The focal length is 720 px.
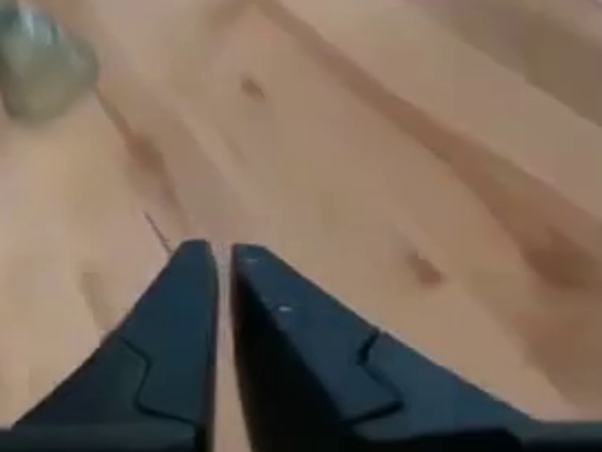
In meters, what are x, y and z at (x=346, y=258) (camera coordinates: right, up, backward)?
(0.017, -0.013, -0.311)

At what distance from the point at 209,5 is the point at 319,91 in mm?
122

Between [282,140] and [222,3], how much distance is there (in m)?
0.134

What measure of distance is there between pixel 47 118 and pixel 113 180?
0.284 ft

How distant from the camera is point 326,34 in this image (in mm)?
396

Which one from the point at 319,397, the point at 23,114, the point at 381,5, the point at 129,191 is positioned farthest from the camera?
the point at 23,114

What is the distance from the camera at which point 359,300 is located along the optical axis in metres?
0.298

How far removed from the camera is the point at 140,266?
1.105 ft

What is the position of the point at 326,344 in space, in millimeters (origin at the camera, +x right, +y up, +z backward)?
(2, -12, -75)

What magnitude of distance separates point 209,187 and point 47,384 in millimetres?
120

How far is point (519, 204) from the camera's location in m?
0.304

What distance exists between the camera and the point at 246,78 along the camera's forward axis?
0.394 metres

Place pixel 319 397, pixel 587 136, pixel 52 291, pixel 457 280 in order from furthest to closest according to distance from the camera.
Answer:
pixel 52 291
pixel 587 136
pixel 457 280
pixel 319 397

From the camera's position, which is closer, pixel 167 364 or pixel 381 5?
pixel 167 364

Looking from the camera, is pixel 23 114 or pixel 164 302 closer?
pixel 164 302

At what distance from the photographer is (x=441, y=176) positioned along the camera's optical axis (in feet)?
1.057

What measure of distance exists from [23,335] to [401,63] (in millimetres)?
228

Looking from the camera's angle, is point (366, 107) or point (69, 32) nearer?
point (366, 107)

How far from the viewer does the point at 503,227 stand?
0.300 meters

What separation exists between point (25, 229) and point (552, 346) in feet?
0.846

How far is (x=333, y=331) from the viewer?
0.078 m

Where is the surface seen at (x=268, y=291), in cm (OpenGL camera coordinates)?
(-0.4, -0.8, -8.9)

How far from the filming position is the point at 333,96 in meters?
0.367
